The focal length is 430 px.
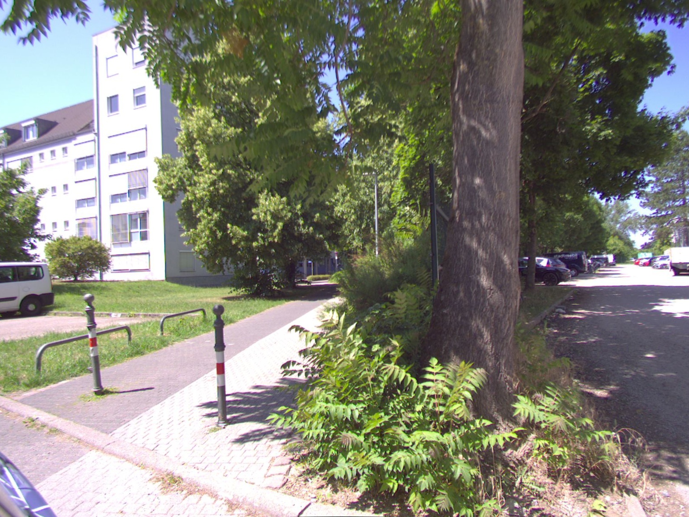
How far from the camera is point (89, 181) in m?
35.3

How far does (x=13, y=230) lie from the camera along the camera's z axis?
21.2 m

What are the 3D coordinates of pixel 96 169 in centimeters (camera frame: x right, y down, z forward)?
(-2015, -699, 3492)

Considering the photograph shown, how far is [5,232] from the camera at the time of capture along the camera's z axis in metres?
20.6

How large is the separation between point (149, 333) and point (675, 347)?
9222 millimetres

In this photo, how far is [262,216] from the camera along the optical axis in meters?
16.5

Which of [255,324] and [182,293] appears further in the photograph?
[182,293]

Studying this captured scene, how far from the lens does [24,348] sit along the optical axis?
722 cm

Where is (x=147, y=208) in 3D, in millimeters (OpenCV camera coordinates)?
(-14778, -3647, 32331)

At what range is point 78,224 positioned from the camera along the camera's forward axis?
3610 cm

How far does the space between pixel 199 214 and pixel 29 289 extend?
6.48m

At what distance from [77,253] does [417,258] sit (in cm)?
2916

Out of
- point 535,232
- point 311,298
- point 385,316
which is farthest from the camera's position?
point 311,298

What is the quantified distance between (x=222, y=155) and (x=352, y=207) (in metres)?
14.0

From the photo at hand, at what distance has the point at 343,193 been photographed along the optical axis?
19143mm

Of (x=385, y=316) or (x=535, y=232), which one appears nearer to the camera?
(x=385, y=316)

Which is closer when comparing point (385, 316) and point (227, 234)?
point (385, 316)

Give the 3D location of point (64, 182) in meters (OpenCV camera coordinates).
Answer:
(-23.86, -6.35, 36.76)

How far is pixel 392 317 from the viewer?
17.5 ft

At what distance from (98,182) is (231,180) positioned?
23.5 m

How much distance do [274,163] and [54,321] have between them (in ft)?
44.0

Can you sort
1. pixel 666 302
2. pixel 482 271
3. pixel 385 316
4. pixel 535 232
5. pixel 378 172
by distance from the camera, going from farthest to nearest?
1. pixel 535 232
2. pixel 666 302
3. pixel 385 316
4. pixel 378 172
5. pixel 482 271

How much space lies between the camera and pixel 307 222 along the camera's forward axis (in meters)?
18.9
